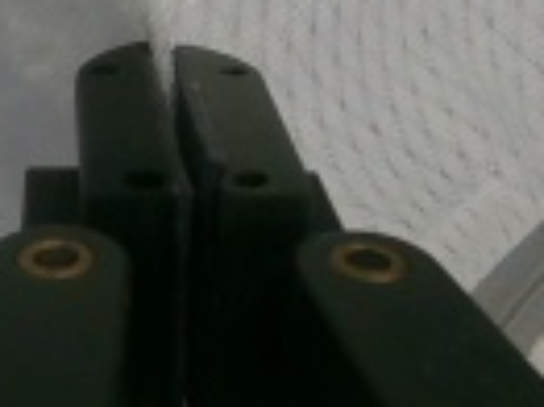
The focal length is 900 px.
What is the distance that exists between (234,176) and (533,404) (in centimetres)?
3.3

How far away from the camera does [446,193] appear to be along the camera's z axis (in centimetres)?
17.3

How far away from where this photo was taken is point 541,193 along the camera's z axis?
18.6 centimetres

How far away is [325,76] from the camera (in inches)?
6.55

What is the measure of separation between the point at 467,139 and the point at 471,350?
114mm

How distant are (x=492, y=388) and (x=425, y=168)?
0.354 ft

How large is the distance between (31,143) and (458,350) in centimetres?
7.5

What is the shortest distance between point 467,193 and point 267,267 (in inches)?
3.83

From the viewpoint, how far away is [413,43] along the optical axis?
18.1 centimetres

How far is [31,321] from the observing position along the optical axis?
0.223 ft

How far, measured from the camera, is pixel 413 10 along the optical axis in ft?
0.603

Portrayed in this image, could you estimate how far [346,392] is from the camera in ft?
0.229

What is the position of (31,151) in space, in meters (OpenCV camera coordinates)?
(-0.035, -0.007, 0.126)

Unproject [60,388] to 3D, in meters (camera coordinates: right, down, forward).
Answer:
(-0.015, 0.013, 0.062)

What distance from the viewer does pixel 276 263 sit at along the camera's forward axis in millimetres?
86

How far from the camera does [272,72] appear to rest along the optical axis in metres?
0.160

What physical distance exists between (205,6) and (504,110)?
6.7 centimetres

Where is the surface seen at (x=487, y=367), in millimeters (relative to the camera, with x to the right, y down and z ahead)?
(15, 12, 70)
